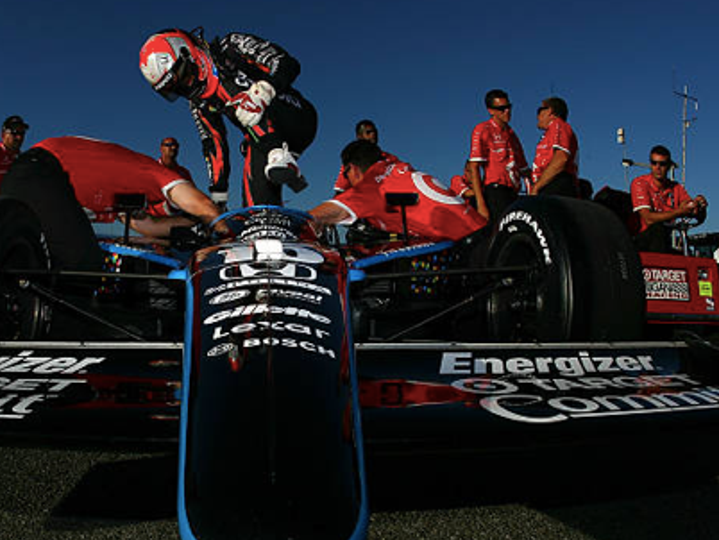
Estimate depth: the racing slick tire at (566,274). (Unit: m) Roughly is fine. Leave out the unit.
2.3
